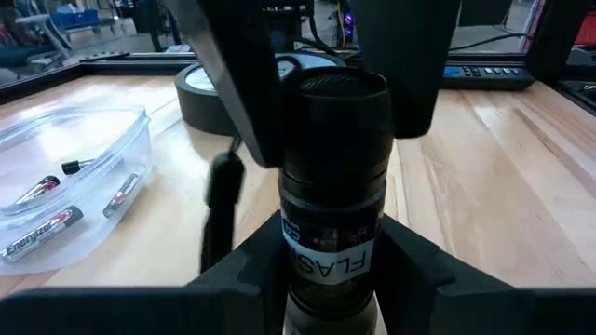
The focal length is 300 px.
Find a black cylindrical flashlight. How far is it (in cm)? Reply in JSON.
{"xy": [338, 122], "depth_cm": 6.1}
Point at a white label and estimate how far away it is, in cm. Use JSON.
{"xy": [328, 268], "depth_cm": 7.7}
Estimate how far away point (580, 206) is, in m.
0.176
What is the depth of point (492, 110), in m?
0.292
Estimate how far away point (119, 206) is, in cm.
19.5
